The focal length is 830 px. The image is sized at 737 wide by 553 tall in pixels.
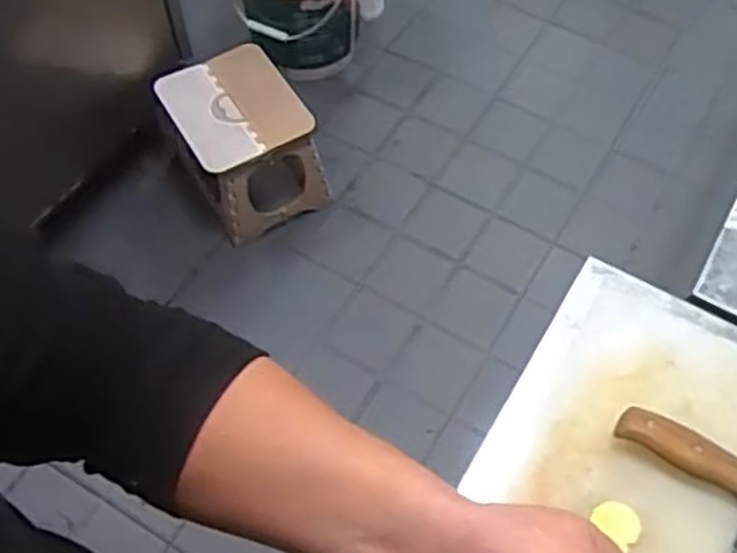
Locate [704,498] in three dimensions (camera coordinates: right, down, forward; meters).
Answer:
(0.262, 0.174, 0.638)

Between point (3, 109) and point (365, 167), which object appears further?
point (365, 167)

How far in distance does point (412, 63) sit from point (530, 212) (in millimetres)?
507

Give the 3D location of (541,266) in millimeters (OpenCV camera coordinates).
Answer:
(367, -21, 1742)

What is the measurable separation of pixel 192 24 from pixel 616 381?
1.586m

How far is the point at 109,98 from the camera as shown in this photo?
1672 millimetres

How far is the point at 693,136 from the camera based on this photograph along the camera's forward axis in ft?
6.155

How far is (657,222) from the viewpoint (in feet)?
5.795

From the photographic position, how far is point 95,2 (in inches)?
62.99

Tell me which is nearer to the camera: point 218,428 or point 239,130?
point 218,428

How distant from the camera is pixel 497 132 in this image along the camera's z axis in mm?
1967

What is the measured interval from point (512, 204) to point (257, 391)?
1.493 metres

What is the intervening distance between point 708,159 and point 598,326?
1271 millimetres

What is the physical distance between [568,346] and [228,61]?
120.4 centimetres

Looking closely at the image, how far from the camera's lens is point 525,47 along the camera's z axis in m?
2.128

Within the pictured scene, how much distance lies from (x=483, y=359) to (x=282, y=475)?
1.267 m

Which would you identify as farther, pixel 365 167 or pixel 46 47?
pixel 365 167

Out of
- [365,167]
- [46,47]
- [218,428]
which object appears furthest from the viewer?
[365,167]

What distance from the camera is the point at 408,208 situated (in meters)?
1.831

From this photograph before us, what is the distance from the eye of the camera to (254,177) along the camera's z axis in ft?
5.353

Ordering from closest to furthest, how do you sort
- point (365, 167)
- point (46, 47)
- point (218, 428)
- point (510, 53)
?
1. point (218, 428)
2. point (46, 47)
3. point (365, 167)
4. point (510, 53)

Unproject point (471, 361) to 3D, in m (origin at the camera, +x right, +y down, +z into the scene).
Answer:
(0.204, 0.168, 1.627)

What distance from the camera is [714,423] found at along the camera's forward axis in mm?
686
